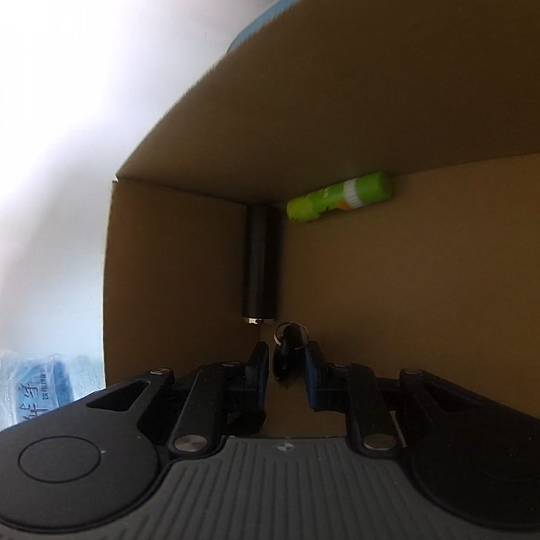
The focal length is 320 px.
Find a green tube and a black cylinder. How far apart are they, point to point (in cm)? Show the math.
Green tube: at (340, 196), depth ≈ 16.0 cm
Black cylinder: at (261, 263), depth ≈ 20.6 cm
Offset across the image ≈ 5.4 cm
Depth offset = 20.6 − 16.0 = 4.6 cm
Straight-line distance = √(offset across the image² + depth offset²) = √(5.4² + 4.6²) = 7.1 cm
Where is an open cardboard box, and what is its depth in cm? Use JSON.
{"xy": [375, 107], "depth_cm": 9.0}
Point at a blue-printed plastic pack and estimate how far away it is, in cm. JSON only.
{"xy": [37, 397], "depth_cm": 37.0}
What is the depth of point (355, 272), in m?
0.169
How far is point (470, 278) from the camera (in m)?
0.123
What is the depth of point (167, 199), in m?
0.181
